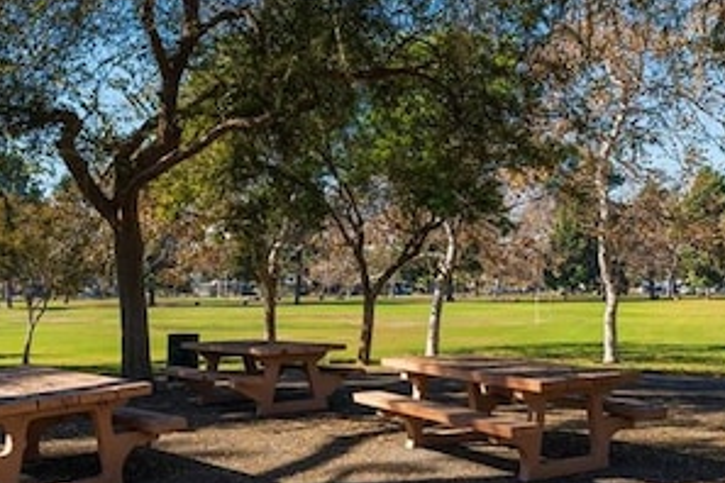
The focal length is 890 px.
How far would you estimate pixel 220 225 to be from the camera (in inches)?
704

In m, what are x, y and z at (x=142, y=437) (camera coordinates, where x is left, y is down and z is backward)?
(1.64, 1.46, -6.73)

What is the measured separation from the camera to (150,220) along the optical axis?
2252 cm

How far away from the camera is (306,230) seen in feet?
59.4

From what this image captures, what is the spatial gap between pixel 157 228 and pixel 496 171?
1103 centimetres

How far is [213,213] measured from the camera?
57.5 ft

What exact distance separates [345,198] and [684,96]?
272 inches

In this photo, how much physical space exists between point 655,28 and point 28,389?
799cm

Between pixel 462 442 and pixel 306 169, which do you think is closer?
pixel 462 442

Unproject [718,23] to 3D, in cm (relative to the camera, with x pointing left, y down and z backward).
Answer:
(-370, -227, -917)

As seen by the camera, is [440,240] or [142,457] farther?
[440,240]

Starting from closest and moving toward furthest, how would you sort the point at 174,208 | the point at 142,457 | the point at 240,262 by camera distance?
the point at 142,457
the point at 174,208
the point at 240,262

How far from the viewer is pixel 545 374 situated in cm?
712

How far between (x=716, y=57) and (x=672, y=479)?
5293 millimetres

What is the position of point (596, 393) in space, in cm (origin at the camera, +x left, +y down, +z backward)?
(-184, 119, -703)

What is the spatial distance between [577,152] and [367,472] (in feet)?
25.2

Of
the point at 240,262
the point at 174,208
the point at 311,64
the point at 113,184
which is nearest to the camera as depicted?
the point at 311,64

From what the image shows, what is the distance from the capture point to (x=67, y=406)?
6.15 metres

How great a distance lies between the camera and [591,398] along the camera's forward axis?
23.2ft

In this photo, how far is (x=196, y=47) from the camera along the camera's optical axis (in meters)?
11.1

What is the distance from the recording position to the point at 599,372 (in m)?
7.23

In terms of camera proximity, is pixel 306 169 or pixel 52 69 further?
pixel 306 169

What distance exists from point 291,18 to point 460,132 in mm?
2733
